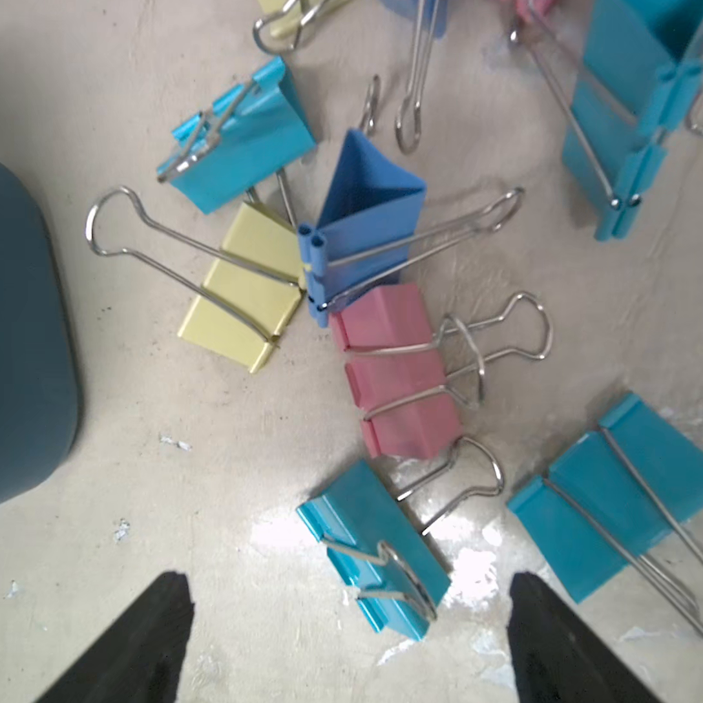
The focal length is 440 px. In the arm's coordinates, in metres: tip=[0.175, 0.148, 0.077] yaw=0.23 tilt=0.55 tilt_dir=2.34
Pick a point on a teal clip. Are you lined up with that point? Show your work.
Teal clip: pixel (373, 548)
Going straight down, the gripper lands at: (401, 511)
Gap right in the picture ≈ -0.006 m
Gap up in the picture ≈ -0.008 m
Picture right, in the arm's axes = (cos(yaw), sin(yaw)) = (cos(0.23), sin(0.23)) = (0.974, 0.228)
Picture up, in the arm's axes = (-sin(yaw), cos(yaw)) = (-0.228, 0.974)
Move = gap right · picture right + gap up · picture up = -0.006 · (0.974, 0.228) + (-0.008) · (-0.228, 0.974) = (-0.004, -0.009) m
New position = tip + move = (0.175, 0.148) + (-0.004, -0.009) = (0.171, 0.139) m
Length of the move = √((-0.004)² + (-0.009)²) = 0.010 m
Lined up (within 0.02 m)? 0.010 < 0.02, so yes
